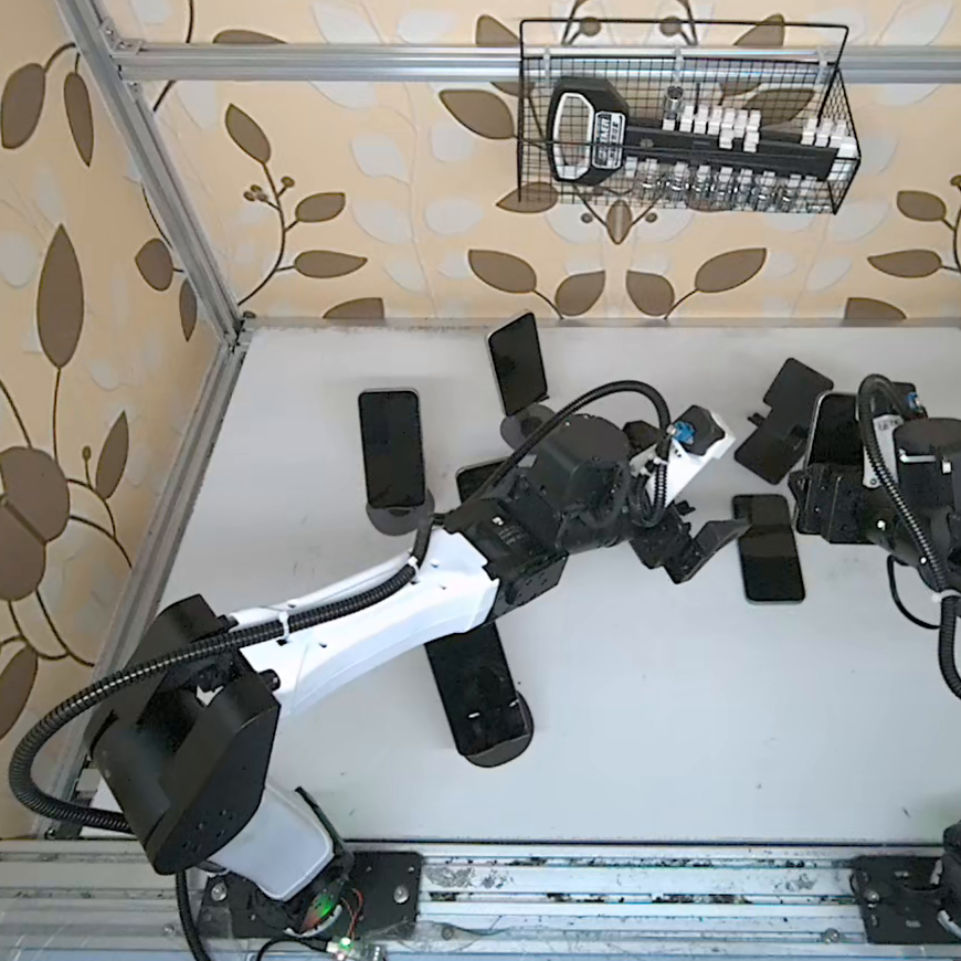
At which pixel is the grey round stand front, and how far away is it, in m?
(500, 752), 0.787 m
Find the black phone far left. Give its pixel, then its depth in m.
(394, 463), 0.948 m
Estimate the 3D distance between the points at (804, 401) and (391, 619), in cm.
66.3
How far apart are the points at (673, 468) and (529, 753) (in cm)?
37.8
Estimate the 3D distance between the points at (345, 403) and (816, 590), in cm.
59.0
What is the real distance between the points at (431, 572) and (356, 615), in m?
0.068
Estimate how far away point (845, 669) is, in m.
0.893
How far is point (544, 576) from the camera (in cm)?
60.8
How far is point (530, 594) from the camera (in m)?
0.611
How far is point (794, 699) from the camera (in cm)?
88.3
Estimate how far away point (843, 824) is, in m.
0.806
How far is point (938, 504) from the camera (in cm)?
60.8
